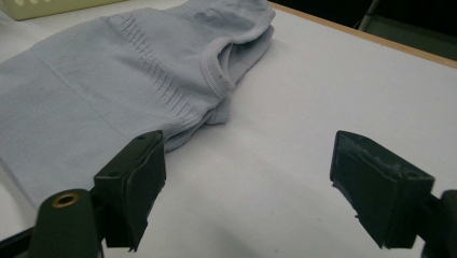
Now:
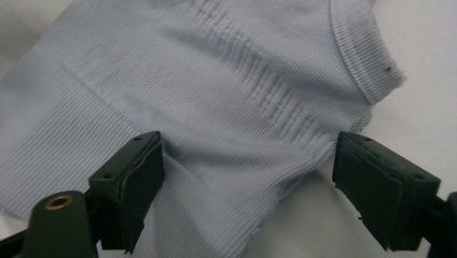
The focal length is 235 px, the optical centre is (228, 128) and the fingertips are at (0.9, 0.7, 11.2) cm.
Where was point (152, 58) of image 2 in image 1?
[104, 66]
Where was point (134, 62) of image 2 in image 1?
[91, 68]
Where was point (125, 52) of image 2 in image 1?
[86, 62]
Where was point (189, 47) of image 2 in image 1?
[127, 65]
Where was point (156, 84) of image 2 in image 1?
[102, 81]
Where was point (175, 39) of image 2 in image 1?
[120, 61]
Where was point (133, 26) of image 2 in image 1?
[95, 50]
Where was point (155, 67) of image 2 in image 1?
[104, 72]
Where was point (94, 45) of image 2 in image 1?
[67, 55]
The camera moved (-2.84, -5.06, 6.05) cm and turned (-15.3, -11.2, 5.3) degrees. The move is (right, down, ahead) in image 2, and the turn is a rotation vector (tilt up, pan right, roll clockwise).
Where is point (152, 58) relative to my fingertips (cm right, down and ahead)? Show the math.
In image 1: (104, 66)
Lens distortion: small
With the camera's turn undone = (104, 66) rotated by (15.3, 11.2, -5.3) degrees = (141, 11)
Parallax in y = 11 − 58 = -47 px
Pixels from centre = 11 − 128 = -117 px
Depth = (focal length × move down − pixels from centre × move ahead) / parallax = (235 × (-5.06) − (-117) × 6.05) / (-47) = (-1189.1 − (-707.85)) / (-47) = -481.25 / (-47) = 10.2 cm
Right of the camera = (x − centre x) × depth / focal length = (152 − 228) × 10.2 / 235 = -3.3 cm
Down from the camera = (y − centre y) × depth / focal length = (58 − 128) × 10.2 / 235 = -3.0 cm
From the fingertips = (right, down, depth) − fingertips = (-3.3, -3.0, 10.2) − (0.9, 0.7, 11.2) = (-4.2, -3.7, -1.0) cm
Would the fingertips close on that exact spot? no
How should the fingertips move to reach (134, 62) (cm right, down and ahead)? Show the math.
In image 1: (91, 68)
Lens distortion: small
With the camera's turn undone = (91, 68) rotated by (15.3, 11.2, -5.3) degrees = (129, 16)
Parallax in y = 16 − 62 = -46 px
Pixels from centre = 16 − 128 = -112 px
Depth = (focal length × move down − pixels from centre × move ahead) / parallax = (235 × (-5.06) − (-112) × 6.05) / (-46) = (-1189.1 − (-677.6)) / (-46) = -511.5 / (-46) = 11.1 cm
Right of the camera = (x − centre x) × depth / focal length = (134 − 228) × 11.1 / 235 = -4.4 cm
Down from the camera = (y − centre y) × depth / focal length = (62 − 128) × 11.1 / 235 = -3.1 cm
From the fingertips = (right, down, depth) − fingertips = (-4.4, -3.1, 11.1) − (0.9, 0.7, 11.2) = (-5.3, -3.8, -0.1) cm
Would the fingertips close on that exact spot? no
